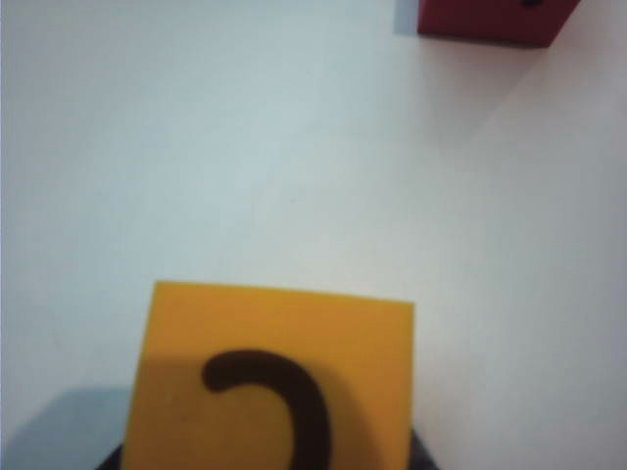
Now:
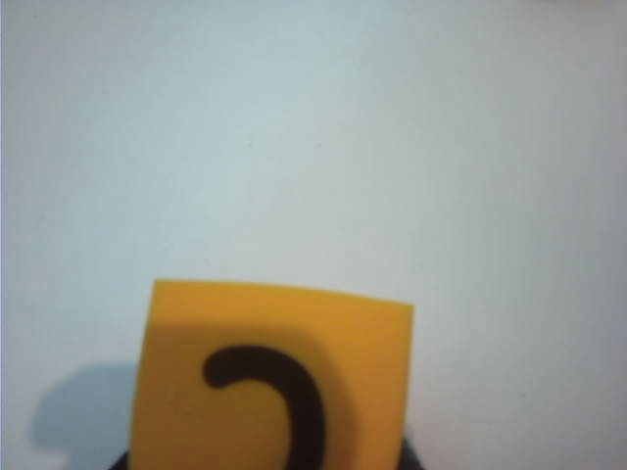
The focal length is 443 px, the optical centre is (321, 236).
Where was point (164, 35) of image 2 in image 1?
out of view
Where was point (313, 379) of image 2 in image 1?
moved
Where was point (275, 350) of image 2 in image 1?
moved
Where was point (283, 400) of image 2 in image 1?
moved
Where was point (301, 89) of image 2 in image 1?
out of view
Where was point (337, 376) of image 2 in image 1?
moved
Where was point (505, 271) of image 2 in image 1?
out of view
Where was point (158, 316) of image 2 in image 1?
moved
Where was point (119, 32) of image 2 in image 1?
out of view
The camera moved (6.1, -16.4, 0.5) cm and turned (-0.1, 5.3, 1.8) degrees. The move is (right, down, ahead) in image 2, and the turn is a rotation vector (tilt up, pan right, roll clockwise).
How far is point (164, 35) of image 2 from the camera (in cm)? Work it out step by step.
Same point in image 1: out of view, so can't triangulate
Depth ≈ 22.8 cm
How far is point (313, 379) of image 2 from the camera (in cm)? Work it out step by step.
Same point in image 1: it moved, so can't triangulate
Depth ≈ 7.5 cm
